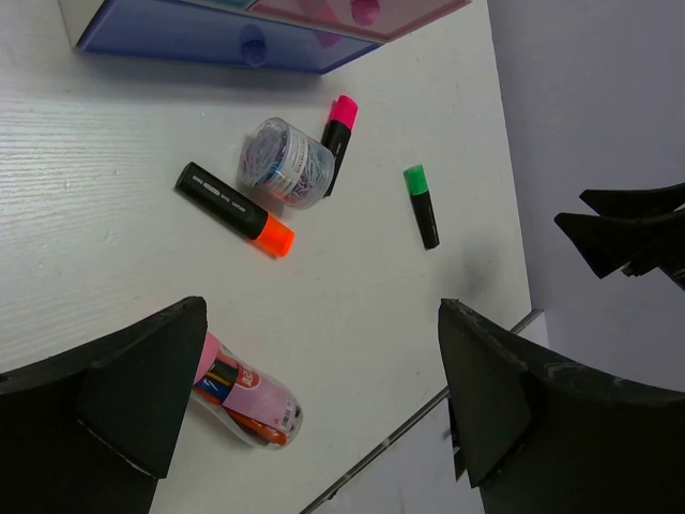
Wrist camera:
The drawer at [163, 29] sideways from the fingers: how far, in cm? Reply in plain English. That's 10.3 centimetres left.
Which one are the fingertips closer to: the pink cap at [346, 109] or the green-capped marker at [414, 176]? Reply in plain English. I'd say the pink cap.
